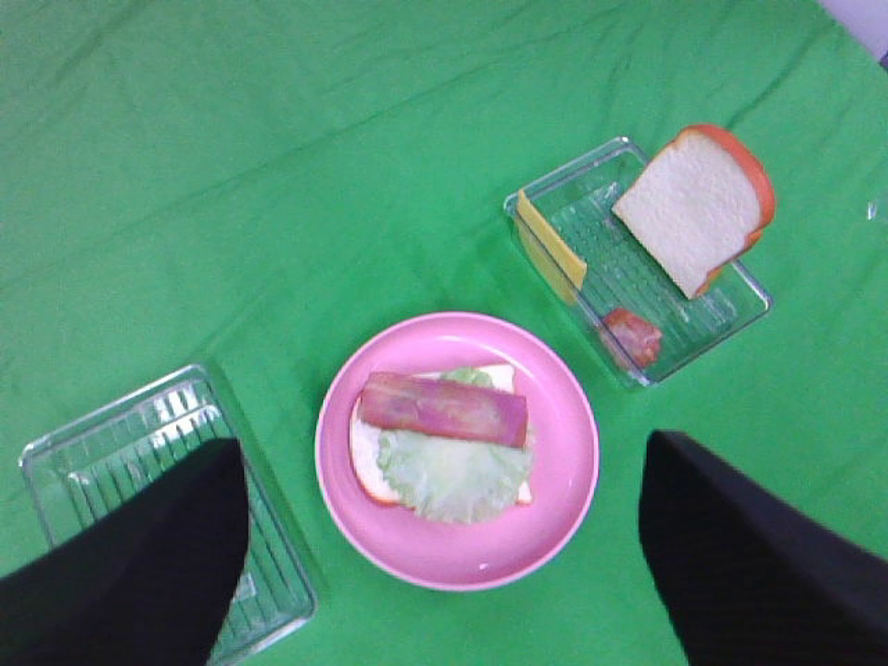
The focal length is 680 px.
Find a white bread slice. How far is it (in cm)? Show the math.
Pixel: (698, 207)
Endpoints: (654, 158), (744, 251)
Apparent size = sqrt((744 - 654)^2 + (251 - 158)^2) = 129 px
Actual size ≈ 10.2 cm
Depth = focal length * actual size / apparent size = 680 * 10.2 / 129 = 53.8 cm
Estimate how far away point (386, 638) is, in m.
0.48
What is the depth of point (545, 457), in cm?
52.9
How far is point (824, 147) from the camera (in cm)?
67.8
